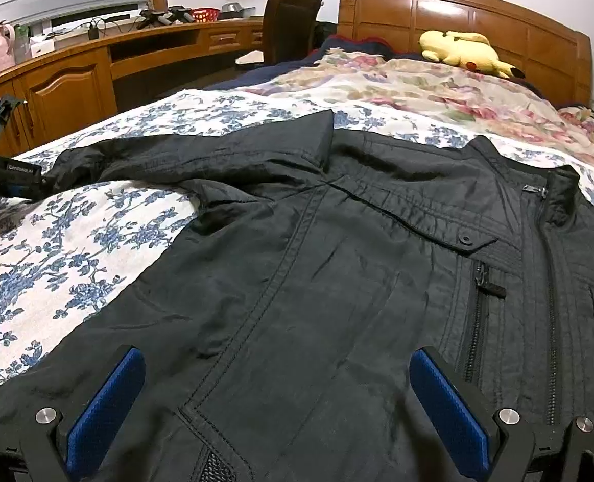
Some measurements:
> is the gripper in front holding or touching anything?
nothing clearly gripped
> Which one is closer up, point x=352, y=68 or point x=224, y=92?
point x=224, y=92
> i need the depth for point x=524, y=92
about 105.4 cm
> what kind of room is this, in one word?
bedroom
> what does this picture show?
a dark jacket is spread out on a bed with floral bedding, with a wooden headboard, a yellow plush toy and a wooden desk behind it.
> Camera distance of point x=165, y=66?
about 123.2 cm
> What depth would a depth sensor at the camera report for the wooden headboard located at x=457, y=21?
about 124.5 cm
